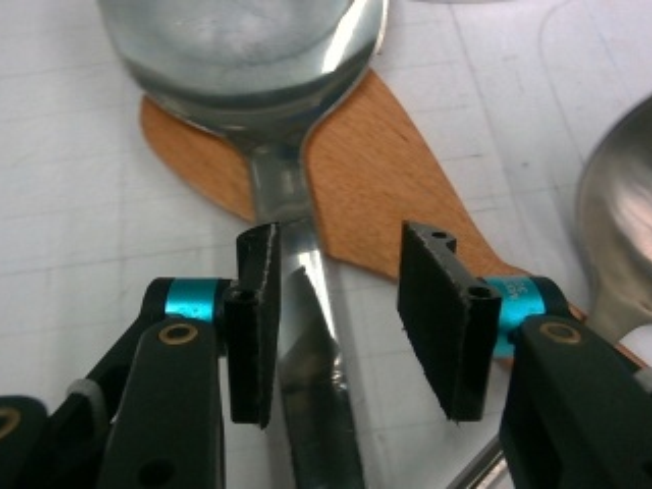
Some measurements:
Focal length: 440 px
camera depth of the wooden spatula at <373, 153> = 14.1 centimetres
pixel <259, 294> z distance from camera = 7.2 centimetres
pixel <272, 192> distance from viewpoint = 13.4 centimetres
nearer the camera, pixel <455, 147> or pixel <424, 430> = pixel <424, 430>
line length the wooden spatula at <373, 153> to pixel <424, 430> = 8.2 centimetres
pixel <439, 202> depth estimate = 13.6 centimetres
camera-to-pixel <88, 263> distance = 13.4 centimetres
